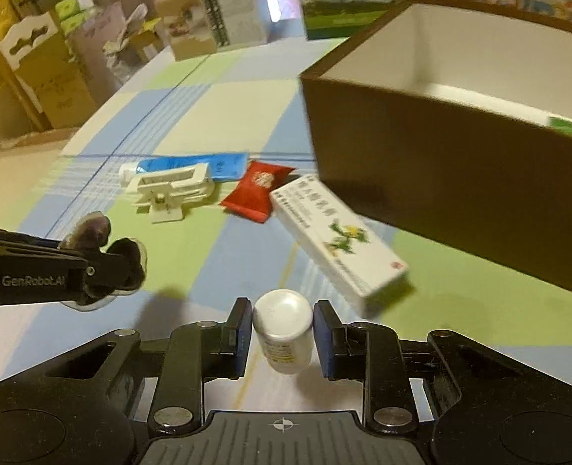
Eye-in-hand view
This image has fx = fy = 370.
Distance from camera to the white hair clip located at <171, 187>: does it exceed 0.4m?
Nope
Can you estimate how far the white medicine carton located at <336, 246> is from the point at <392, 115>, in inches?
3.7in
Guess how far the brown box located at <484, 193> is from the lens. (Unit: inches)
8.3in
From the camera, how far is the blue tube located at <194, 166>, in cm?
35.3cm
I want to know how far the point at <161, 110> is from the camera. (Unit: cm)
50.7cm
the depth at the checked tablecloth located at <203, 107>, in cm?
48.5cm
